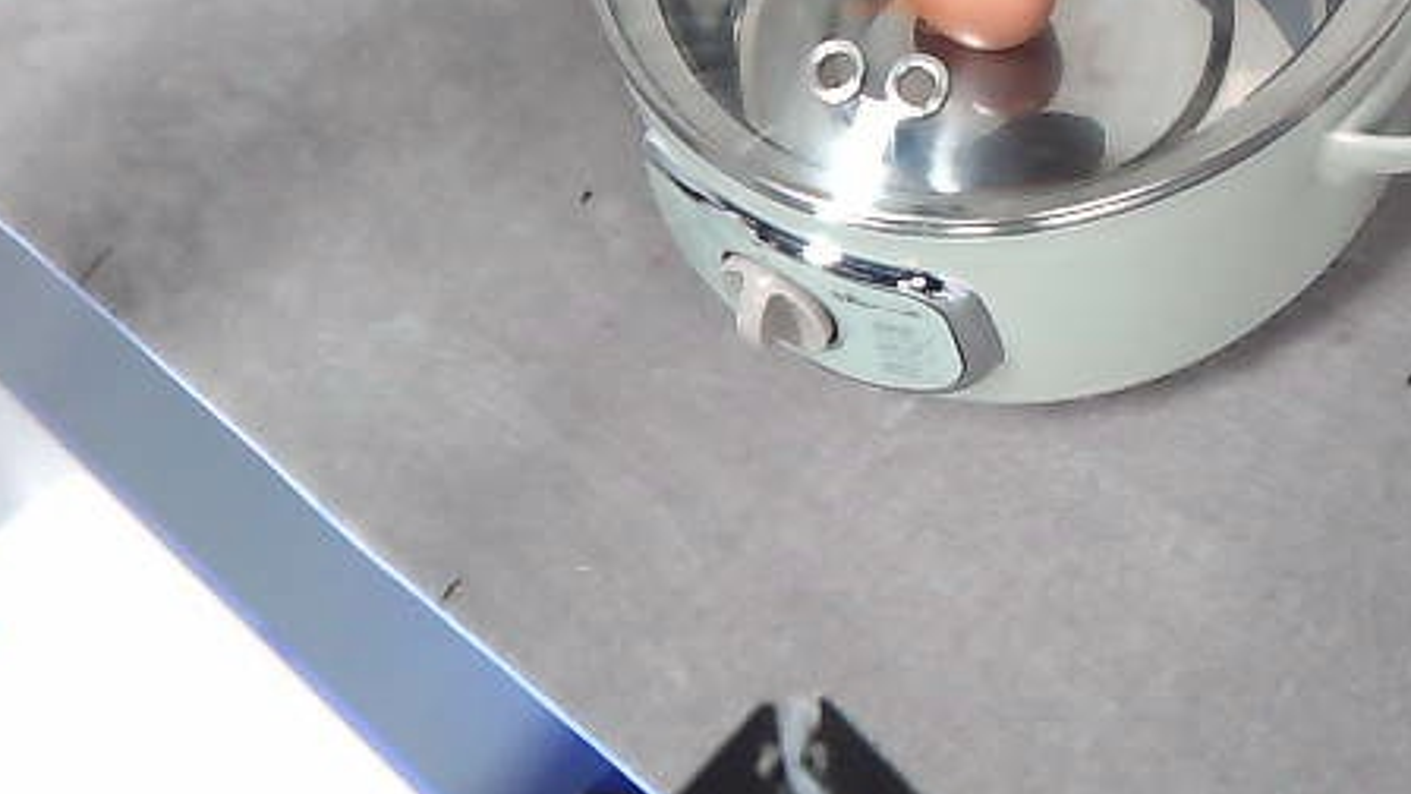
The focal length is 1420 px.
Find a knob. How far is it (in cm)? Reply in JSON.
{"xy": [776, 310], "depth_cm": 40.5}
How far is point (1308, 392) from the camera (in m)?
0.457
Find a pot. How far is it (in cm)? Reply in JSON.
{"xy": [1056, 218], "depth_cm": 35.2}
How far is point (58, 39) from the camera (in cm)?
62.2
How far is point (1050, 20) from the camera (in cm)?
48.1
